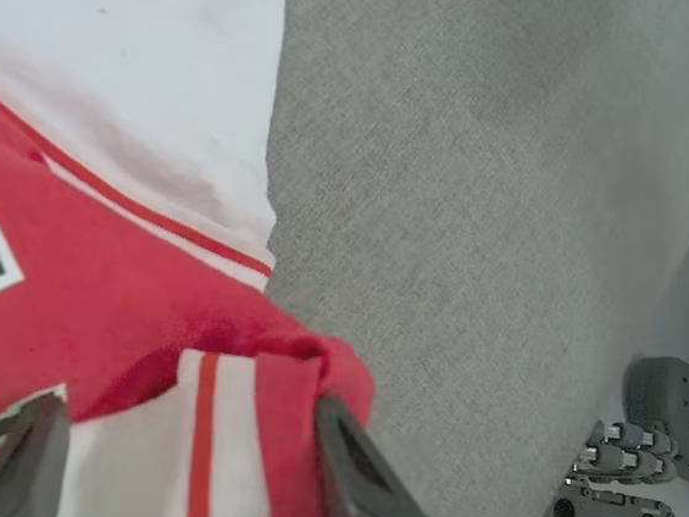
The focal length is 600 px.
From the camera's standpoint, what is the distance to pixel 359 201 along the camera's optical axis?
21.9cm

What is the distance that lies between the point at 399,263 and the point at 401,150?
4.3cm

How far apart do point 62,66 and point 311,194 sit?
8.8 centimetres

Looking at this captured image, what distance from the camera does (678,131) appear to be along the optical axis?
14.51 inches

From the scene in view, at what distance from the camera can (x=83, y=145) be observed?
0.158 meters

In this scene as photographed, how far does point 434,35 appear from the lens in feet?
0.836

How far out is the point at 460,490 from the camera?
234 millimetres

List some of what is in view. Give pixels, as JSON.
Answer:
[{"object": "garment", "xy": [100, 289]}]

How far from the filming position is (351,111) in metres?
0.223

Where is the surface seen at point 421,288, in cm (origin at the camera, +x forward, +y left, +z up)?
(23.1, -2.7, -1.1)

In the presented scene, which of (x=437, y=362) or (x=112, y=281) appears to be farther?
(x=437, y=362)

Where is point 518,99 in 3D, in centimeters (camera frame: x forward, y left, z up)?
(28.2, -7.1, 6.7)

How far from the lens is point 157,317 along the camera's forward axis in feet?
0.400

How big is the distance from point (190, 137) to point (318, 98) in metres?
0.054

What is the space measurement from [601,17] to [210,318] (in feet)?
0.934

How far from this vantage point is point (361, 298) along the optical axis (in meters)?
0.213

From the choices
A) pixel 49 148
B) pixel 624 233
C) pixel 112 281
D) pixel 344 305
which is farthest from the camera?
pixel 624 233

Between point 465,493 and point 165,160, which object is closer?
point 165,160
